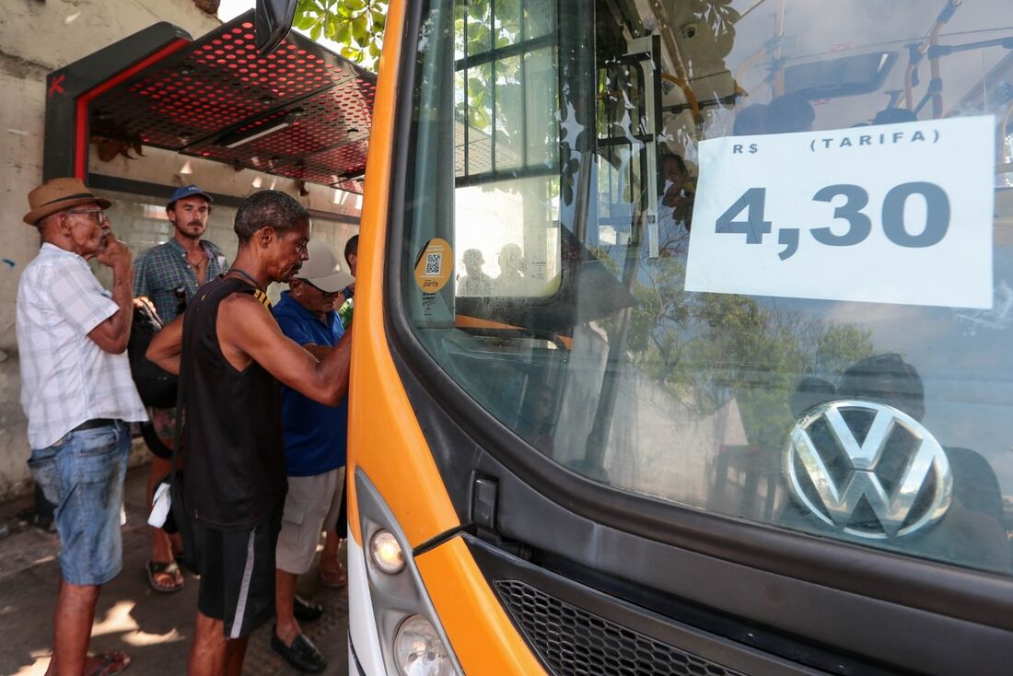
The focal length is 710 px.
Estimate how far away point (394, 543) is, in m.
1.365
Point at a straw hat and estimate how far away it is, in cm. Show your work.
Location: (59, 198)
Edges: (29, 204), (108, 200)
Apparent size = sqrt((108 - 29)^2 + (204 - 200)^2) = 79 px
True size ≈ 25.1 cm
Distance from the camera = focal length * true size / apparent size = 710 * 25.1 / 79 = 225.6 cm
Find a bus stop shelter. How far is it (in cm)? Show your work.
Location: (215, 104)
Edges: (49, 95), (371, 113)
Apparent size = sqrt((371 - 49)^2 + (113 - 95)^2) = 323 px
True size ≈ 147.8 cm
Distance from the camera = focal length * true size / apparent size = 710 * 147.8 / 323 = 324.9 cm
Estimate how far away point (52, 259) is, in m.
2.179
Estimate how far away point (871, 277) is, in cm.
110.5
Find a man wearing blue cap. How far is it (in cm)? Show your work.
Location: (170, 300)
Edges: (155, 588), (185, 188)
Apparent size = sqrt((185 - 155)^2 + (588 - 188)^2) = 401 px
True size ≈ 184.4 cm
Distance from the camera = focal length * true size / apparent size = 710 * 184.4 / 401 = 326.5 cm
